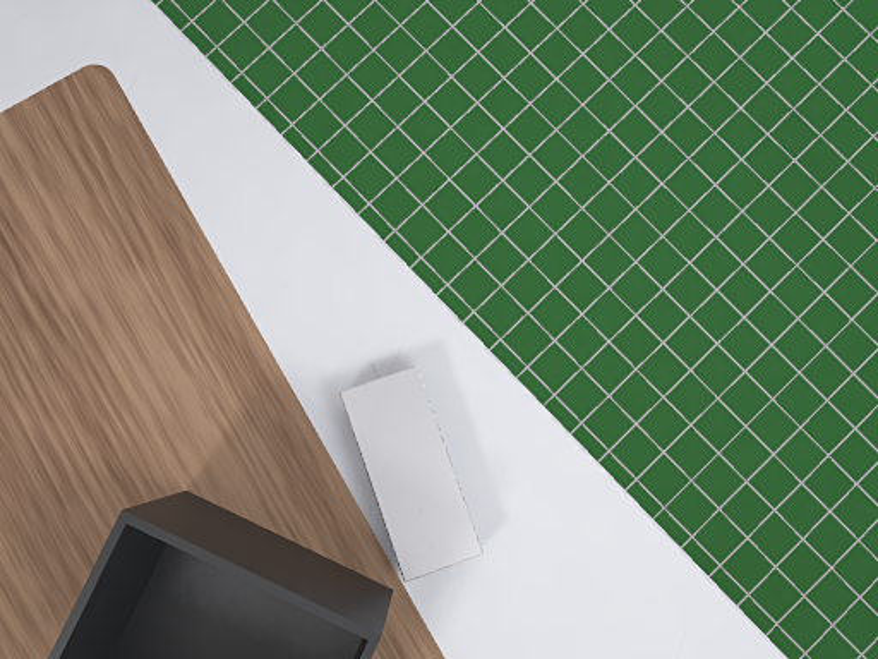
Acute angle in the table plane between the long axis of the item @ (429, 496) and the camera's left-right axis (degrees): 70
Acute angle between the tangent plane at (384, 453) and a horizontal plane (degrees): 0
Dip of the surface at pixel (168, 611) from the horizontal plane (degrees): 0
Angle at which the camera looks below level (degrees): 84
